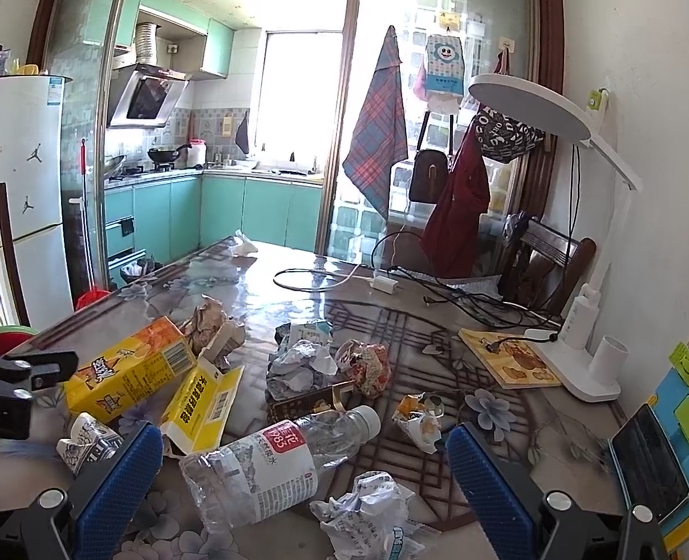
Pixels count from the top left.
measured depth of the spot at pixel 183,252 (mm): 2790
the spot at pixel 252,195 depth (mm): 2812
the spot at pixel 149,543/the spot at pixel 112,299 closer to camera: spot at pixel 149,543
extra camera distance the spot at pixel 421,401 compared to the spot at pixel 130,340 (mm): 89
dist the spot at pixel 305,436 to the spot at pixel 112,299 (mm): 439
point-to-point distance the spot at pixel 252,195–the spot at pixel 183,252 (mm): 761
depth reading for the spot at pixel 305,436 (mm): 233
